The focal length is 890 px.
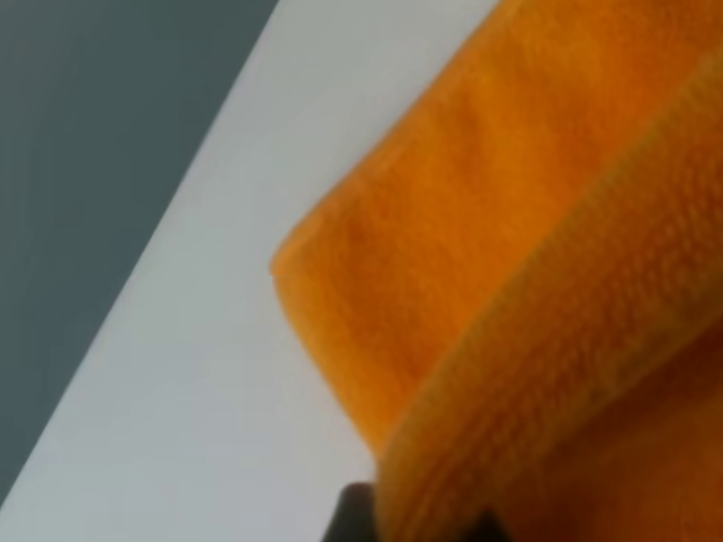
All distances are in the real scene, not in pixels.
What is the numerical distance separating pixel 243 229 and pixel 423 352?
8.1 cm

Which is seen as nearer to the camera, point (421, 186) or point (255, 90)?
point (421, 186)

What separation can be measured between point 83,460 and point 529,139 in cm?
18.3

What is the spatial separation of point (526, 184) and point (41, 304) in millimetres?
309

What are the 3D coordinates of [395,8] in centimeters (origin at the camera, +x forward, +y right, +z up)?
(24.8, 0.9, 7.2)

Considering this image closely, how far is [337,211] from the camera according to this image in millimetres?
239

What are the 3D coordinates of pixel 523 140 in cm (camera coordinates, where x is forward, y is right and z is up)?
(21.4, 3.8, 3.1)

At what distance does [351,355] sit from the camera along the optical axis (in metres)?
0.228

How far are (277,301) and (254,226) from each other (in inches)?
0.98

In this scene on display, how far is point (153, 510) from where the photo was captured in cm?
27.9

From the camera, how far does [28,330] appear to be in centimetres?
45.2

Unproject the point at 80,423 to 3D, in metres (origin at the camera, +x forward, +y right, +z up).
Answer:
(0.301, -0.094, -0.051)

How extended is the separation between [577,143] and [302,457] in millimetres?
115

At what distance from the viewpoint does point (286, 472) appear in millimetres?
254

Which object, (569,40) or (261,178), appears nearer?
(569,40)

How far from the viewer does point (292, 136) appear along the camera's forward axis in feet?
0.868

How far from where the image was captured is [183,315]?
0.281 meters

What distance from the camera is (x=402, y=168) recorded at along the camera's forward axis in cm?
23.1

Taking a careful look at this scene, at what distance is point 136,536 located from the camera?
11.10 inches

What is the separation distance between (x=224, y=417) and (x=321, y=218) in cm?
7.1
